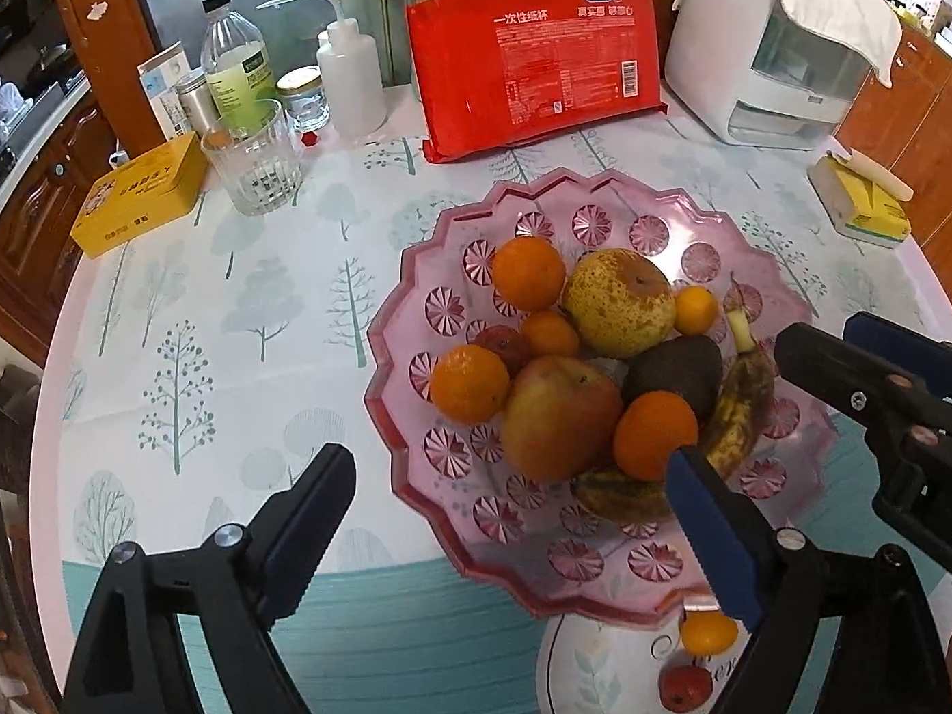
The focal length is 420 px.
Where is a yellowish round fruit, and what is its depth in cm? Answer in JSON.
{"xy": [619, 303], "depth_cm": 23.5}
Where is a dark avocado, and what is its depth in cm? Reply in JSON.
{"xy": [684, 364], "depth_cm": 22.5}
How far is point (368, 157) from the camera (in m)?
0.38
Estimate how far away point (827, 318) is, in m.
0.32
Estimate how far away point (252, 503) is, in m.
0.22
